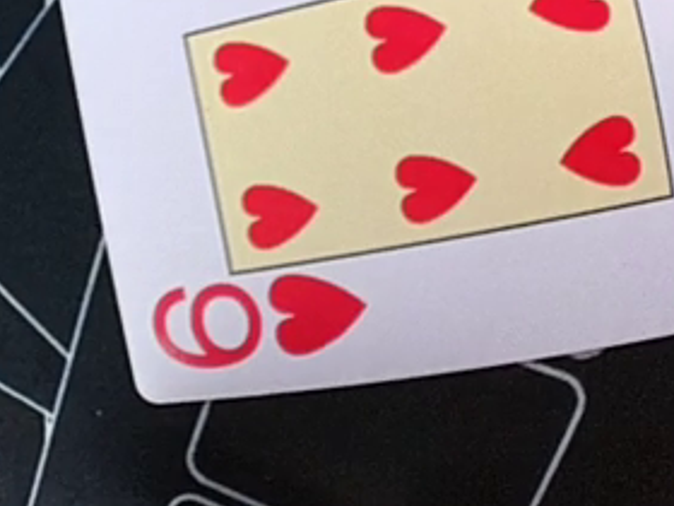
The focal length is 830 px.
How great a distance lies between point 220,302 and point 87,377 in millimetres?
24

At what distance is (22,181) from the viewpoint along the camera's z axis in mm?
109

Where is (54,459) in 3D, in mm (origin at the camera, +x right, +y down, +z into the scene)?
(-41, 31, 116)

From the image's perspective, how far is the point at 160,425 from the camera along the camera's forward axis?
0.111 m

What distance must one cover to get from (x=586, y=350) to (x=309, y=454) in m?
0.038

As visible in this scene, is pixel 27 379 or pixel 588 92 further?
pixel 27 379

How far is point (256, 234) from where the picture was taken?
0.104 m

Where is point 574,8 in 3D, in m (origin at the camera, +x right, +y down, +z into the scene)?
(0.029, -0.028, 0.092)

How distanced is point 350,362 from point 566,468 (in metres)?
0.031

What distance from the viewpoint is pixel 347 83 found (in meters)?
0.099

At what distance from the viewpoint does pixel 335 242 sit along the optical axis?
102 millimetres

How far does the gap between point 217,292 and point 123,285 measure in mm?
13

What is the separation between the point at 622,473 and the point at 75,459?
7.6cm

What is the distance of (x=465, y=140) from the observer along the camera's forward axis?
9.7 centimetres

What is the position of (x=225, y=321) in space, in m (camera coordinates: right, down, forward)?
(-0.014, 0.009, 0.106)

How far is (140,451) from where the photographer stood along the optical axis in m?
0.112

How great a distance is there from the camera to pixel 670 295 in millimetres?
96

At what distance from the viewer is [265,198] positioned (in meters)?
0.103

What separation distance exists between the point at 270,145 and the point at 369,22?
0.064 ft
